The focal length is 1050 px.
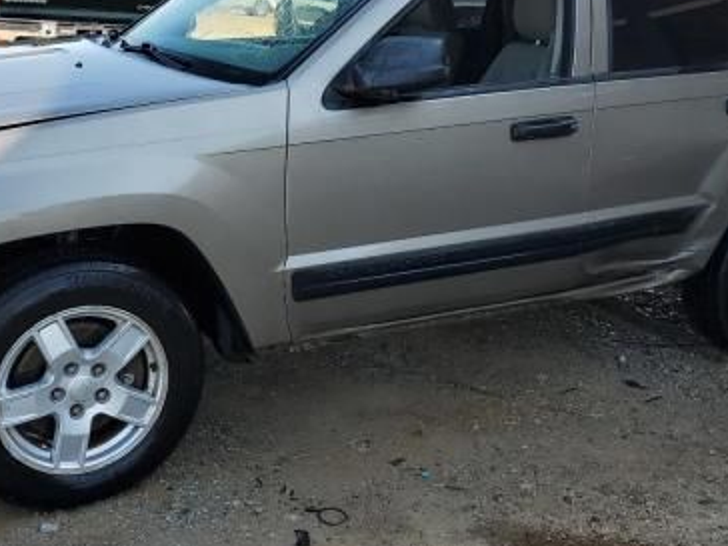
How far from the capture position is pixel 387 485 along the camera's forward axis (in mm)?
3548

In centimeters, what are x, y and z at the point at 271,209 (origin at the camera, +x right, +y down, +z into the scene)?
(-29, -20, 325)

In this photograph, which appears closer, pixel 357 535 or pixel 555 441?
pixel 357 535

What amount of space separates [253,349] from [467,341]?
1.53 metres

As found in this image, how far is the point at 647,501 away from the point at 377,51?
171 cm

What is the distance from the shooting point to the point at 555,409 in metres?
4.16

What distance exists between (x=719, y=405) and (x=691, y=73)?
1.32 m

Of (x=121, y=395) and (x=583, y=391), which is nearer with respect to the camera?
(x=121, y=395)

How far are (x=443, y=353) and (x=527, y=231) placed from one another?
984mm

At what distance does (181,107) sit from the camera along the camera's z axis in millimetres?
3113

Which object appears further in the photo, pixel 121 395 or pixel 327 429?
pixel 327 429

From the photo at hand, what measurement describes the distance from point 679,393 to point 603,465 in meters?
0.77

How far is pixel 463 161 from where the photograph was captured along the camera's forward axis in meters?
3.54

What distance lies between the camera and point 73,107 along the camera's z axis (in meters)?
3.06

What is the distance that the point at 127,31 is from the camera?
14.0 feet

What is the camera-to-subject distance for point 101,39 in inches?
168

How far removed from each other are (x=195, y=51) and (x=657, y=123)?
173cm

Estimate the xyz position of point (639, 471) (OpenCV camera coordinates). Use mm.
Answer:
(947, 678, 3733)

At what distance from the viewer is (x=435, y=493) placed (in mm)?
3516

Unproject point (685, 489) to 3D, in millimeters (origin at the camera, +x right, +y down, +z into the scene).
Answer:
(1072, 718, 3633)

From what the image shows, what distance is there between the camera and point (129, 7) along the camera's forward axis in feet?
31.1
